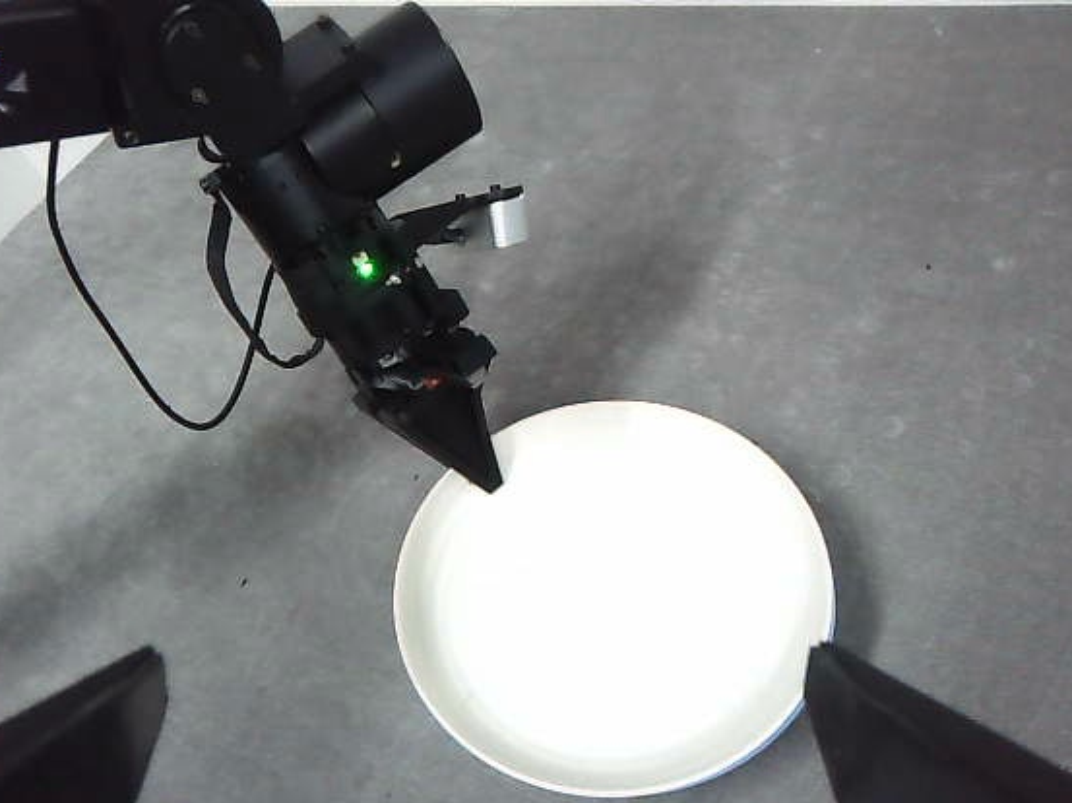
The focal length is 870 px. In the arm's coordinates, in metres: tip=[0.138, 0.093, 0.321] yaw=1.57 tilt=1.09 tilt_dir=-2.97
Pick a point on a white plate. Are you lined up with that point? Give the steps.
White plate: at (615, 594)
Where the gripper would land if it went straight down: below the image
Error right in the image ≈ -0.018 m
Error up in the image ≈ 0.183 m
Image right, in the arm's axes = (cos(yaw), sin(yaw)) = (cos(1.57), sin(1.57)) = (0.001, 1.000)
Image up, in the arm's axes = (-sin(yaw), cos(yaw)) = (-1.000, 0.001)
Move = error right × image right + error up × image up = -0.018 × (0.001, 1.000) + 0.183 × (-1.000, 0.001) = (-0.183, -0.018) m
New position = tip + move = (0.138, 0.093) + (-0.183, -0.018) = (-0.045, 0.075) m
Length of the move = √((-0.183)² + (-0.018)²) = 0.184 m
Lined up (within 0.02 m)? 0.184 ≥ 0.02, so no
